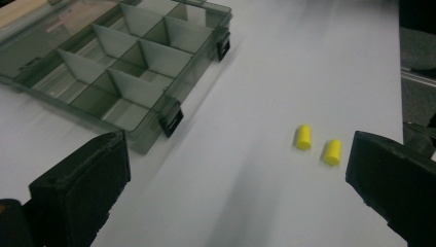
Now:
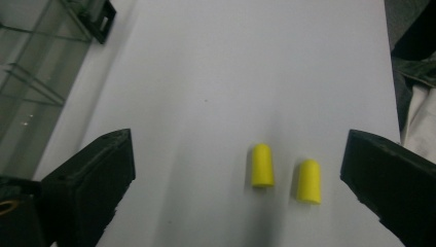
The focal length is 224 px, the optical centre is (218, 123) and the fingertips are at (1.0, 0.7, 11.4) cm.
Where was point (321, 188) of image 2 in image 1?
[341, 154]
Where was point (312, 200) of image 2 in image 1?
[334, 157]
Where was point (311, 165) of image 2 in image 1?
[336, 140]
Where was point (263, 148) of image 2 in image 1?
[306, 125]
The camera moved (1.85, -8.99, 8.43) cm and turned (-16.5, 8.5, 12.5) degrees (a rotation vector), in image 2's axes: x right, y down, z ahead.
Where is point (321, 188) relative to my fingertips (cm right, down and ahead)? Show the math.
Match in image 1: (341, 154)
Lens distortion: small
Corrected for the turn = (341, 154) rotated by (16.5, -8.5, -12.5) degrees = (299, 67)
Shift in y = 67 − 188 = -121 px
Pixels from centre = 67 − 123 = -56 px
Depth = (focal length × move down − pixels from centre × move ahead) ÷ shift = (224 × (-8.99) − (-56) × 8.43) ÷ (-121) = (-2013.76 − (-472.08)) ÷ (-121) = -1541.68 ÷ (-121) = 12.7 cm
Right of the camera = (x − centre x) × depth ÷ focal length = (321 − 218) × 12.7 ÷ 224 = 5.8 cm
Down from the camera = (y − centre y) × depth ÷ focal length = (188 − 123) × 12.7 ÷ 224 = 3.7 cm
From the fingertips = (right, down, depth) − fingertips = (5.8, 3.7, 12.7) − (1.0, 0.7, 11.4) = (4.8, 3.0, 1.3) cm
Would the fingertips close on that exact spot? no
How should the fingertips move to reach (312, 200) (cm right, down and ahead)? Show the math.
Match in image 1: (334, 157)
Lens distortion: small
Corrected for the turn = (334, 157) rotated by (16.5, -8.5, -12.5) degrees = (293, 71)
Shift in y = 71 − 200 = -129 px
Pixels from centre = 71 − 123 = -52 px
Depth = (focal length × move down − pixels from centre × move ahead) ÷ shift = (224 × (-8.99) − (-52) × 8.43) ÷ (-129) = (-2013.76 − (-438.36)) ÷ (-129) = -1575.4 ÷ (-129) = 12.2 cm
Right of the camera = (x − centre x) × depth ÷ focal length = (312 − 218) × 12.2 ÷ 224 = 5.1 cm
Down from the camera = (y − centre y) × depth ÷ focal length = (200 − 123) × 12.2 ÷ 224 = 4.2 cm
From the fingertips = (right, down, depth) − fingertips = (5.1, 4.2, 12.2) − (1.0, 0.7, 11.4) = (4.1, 3.5, 0.8) cm
Would the fingertips close on that exact spot? no
